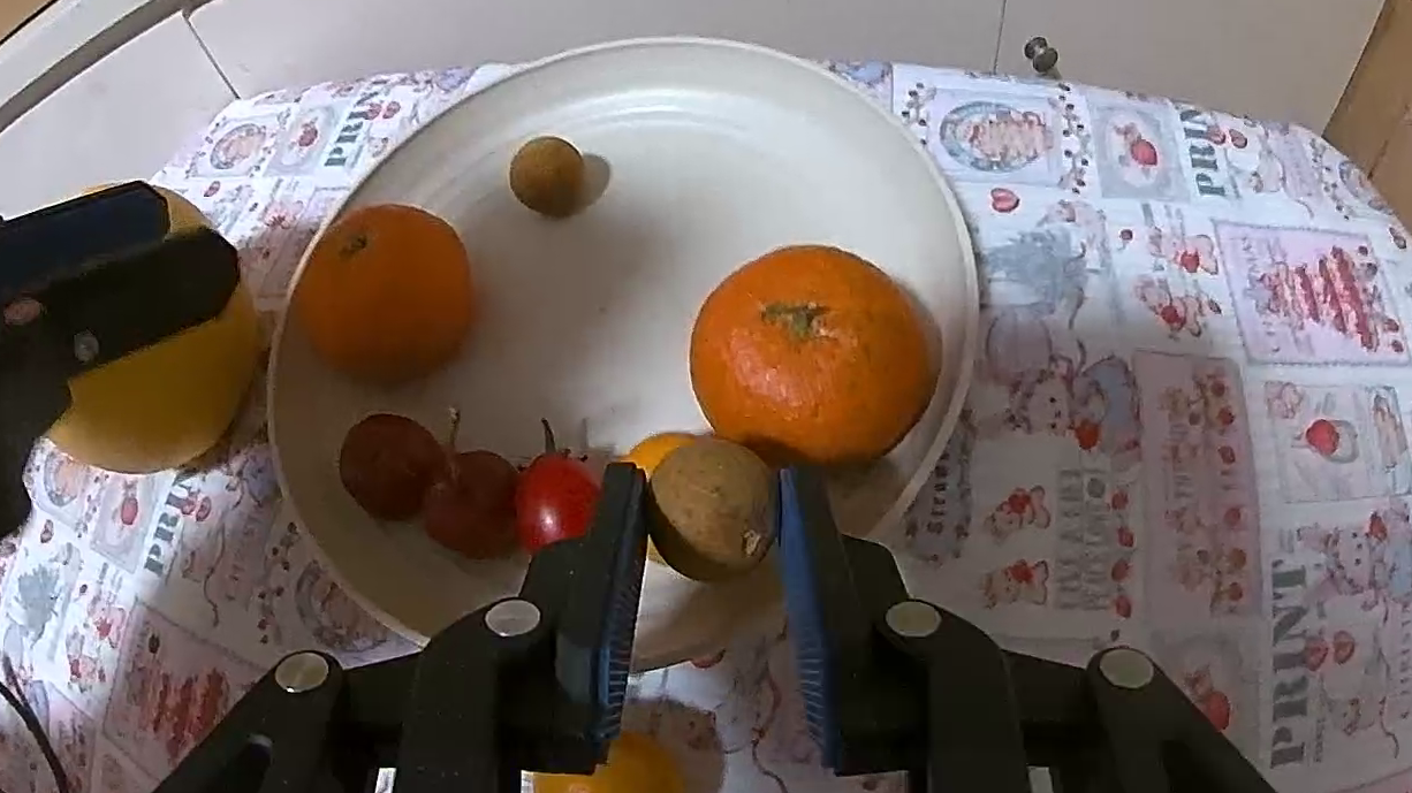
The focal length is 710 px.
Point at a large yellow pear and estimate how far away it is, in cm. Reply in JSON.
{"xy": [152, 410], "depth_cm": 15.2}
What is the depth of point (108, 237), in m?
0.121
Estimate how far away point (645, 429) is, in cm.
17.5
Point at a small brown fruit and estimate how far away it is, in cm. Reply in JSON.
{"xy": [710, 493], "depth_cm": 11.3}
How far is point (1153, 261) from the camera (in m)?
0.181
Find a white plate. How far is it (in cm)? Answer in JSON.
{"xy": [735, 150], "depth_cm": 21.8}
